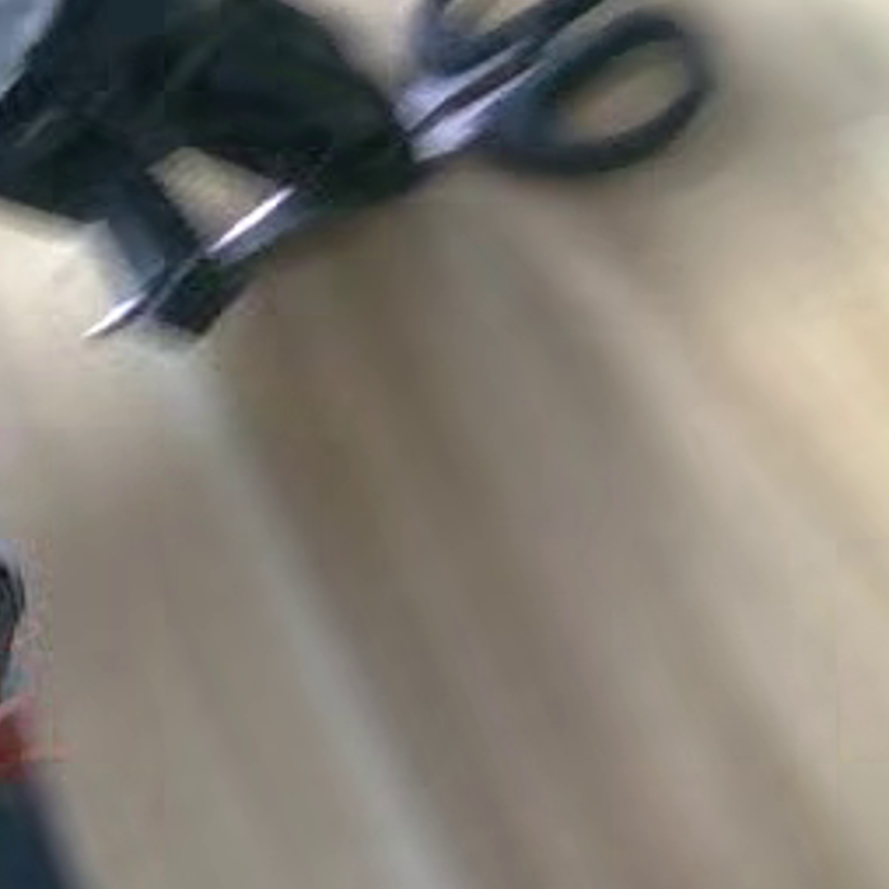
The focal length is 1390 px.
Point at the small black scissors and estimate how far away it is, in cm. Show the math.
Position in the image: (502, 89)
Opposite edges: (414, 45), (701, 45)
Span in the image = 701 - 414 = 287 px
Physical span ~ 5.7 cm
Depth = focal length * physical span / span in the image = 1390 * 5.7 / 287 = 27.6 cm
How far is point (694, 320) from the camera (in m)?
0.247
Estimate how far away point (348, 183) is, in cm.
26.1
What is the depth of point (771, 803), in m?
0.208
